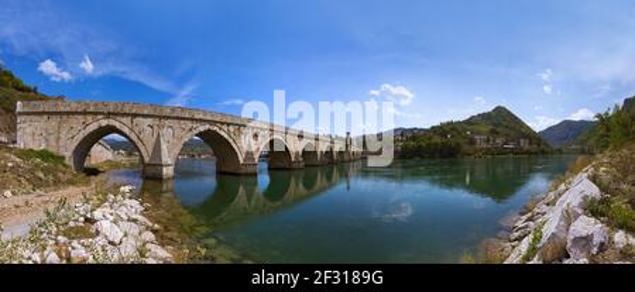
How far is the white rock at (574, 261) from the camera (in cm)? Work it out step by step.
Edges: (562, 261), (589, 261)
Real span ≈ 39.0 cm
Span in pixels = 589 - 562 = 27 px
Focal length ≈ 320 px
Depth = focal length · real span / span in pixels = 320 · 39.0 / 27 = 462.2 cm
